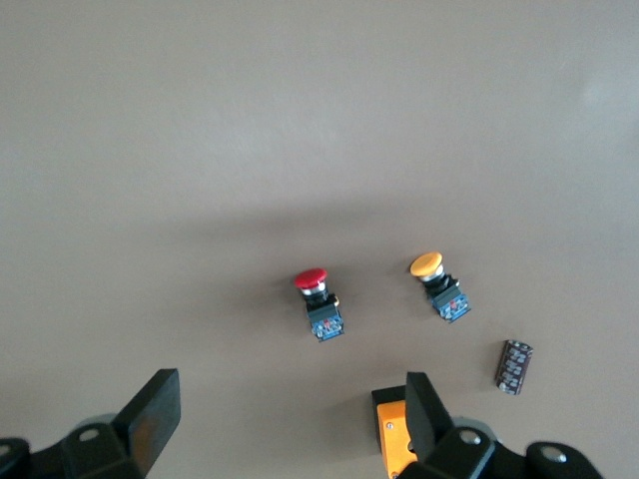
- How far is the point at 264,426 away from the small dark cylinder at 514,366? Reply in plain English.
- The direct distance between the point at 264,426 and the small dark cylinder at 514,366 works out to 12.7 inches.
- How far away does the small dark cylinder at 514,366 sit from the point where this was shot? Reply in plain English.
- In camera coordinates, the small dark cylinder at 514,366 has a depth of 18.7 inches.
- What's the depth of the point at 217,115 in this frame? Reply in plain English.
- The point at 217,115 is at a depth of 16.4 inches.
- Estimate depth: the point at 71,320. Reply in plain English.
- The range from the camera to the point at 71,320 is 17.3 inches.
- the point at 22,351 further than 12 inches from cam
- yes
- What's the camera depth reading for the point at 264,426? Reply in plain English.
- The range from the camera to the point at 264,426 is 19.1 inches.
- Looking at this photo, what's the depth of the point at 622,142? Reply in plain English.
- The z-distance from the camera to the point at 622,142 is 18.2 inches.
